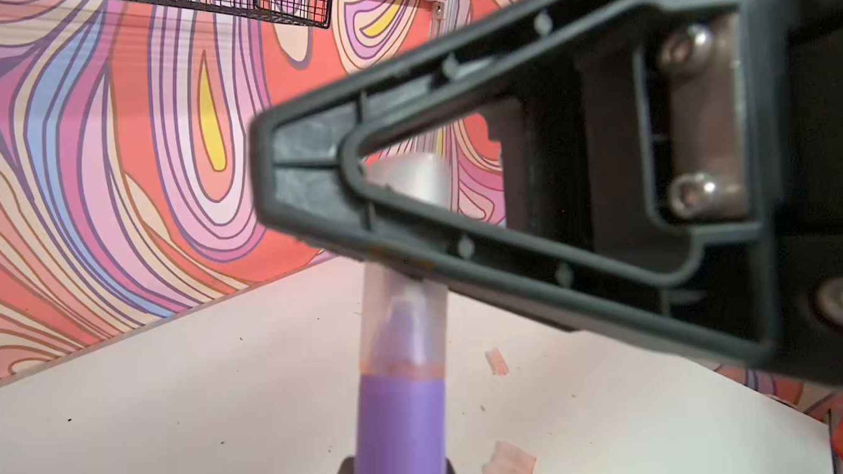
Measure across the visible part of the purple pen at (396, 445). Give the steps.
Physical span ~ 1.4 cm
Edge pixels: (356, 445), (445, 446)
Apparent span = sqrt((445 - 356)**2 + (446 - 445)**2) = 89 px
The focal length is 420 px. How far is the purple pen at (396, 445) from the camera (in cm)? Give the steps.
Depth = focal length * physical span / apparent span = 420 * 1.4 / 89 = 6.6 cm
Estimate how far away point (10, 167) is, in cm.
44.3
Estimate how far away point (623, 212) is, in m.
0.08
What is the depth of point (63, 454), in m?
0.40
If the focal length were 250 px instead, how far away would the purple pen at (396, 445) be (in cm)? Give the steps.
Depth = focal length * physical span / apparent span = 250 * 1.4 / 89 = 3.9 cm
